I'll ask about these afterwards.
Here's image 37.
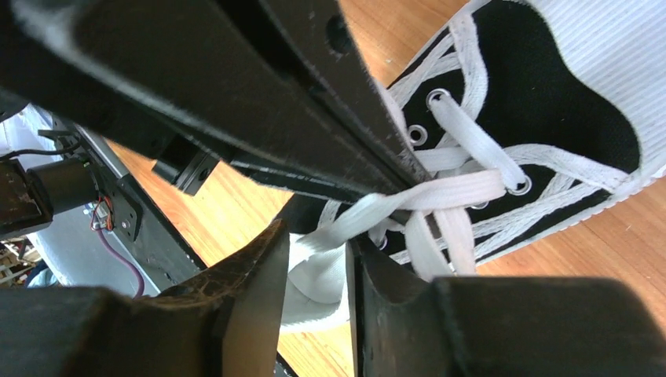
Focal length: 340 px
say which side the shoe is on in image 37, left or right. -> right
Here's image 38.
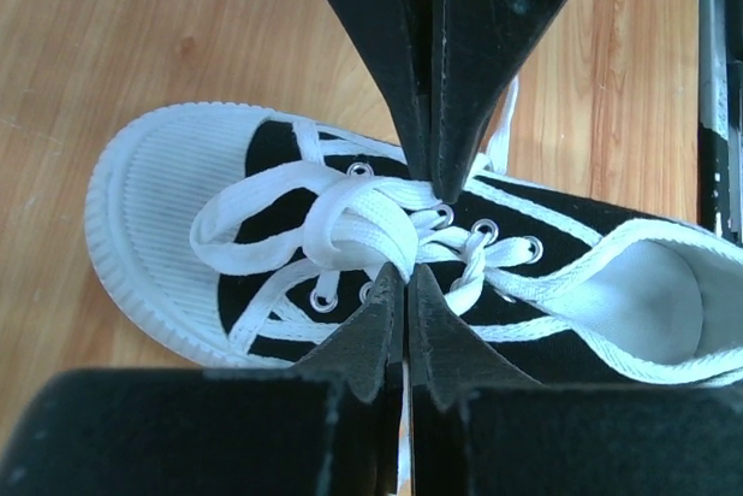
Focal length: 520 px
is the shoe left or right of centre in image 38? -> left
